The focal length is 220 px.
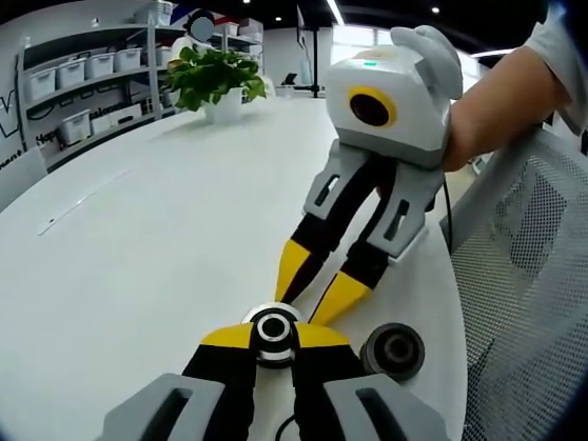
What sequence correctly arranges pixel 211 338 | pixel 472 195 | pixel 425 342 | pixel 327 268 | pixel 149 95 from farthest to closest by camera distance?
pixel 149 95, pixel 472 195, pixel 327 268, pixel 425 342, pixel 211 338

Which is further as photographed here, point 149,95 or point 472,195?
point 149,95

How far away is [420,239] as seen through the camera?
221mm

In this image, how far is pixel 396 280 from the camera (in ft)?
0.575

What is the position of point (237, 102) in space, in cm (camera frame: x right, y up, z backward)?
(-19.7, 42.2, -69.8)

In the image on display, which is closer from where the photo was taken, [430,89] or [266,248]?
[430,89]

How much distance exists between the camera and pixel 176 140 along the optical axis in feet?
1.793

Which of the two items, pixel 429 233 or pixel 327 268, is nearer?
pixel 327 268

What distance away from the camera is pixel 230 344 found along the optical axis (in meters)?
0.082

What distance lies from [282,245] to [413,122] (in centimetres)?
15.3

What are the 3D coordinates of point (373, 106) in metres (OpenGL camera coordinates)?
(0.041, 0.058, -0.099)

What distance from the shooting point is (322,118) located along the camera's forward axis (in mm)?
767

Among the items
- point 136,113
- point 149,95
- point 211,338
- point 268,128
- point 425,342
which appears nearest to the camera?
point 211,338

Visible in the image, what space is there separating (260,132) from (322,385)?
0.596 metres

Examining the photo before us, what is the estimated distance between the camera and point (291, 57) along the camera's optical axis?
3949mm

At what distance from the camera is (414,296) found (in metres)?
0.160

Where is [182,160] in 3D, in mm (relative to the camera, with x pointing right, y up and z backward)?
(-224, 123, -401)

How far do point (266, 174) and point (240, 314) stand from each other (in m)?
0.235

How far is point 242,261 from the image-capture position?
0.189 meters

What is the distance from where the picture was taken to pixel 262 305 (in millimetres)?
133

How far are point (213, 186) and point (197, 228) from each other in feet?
0.325

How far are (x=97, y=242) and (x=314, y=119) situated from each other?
741mm

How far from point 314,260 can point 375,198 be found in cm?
18.2
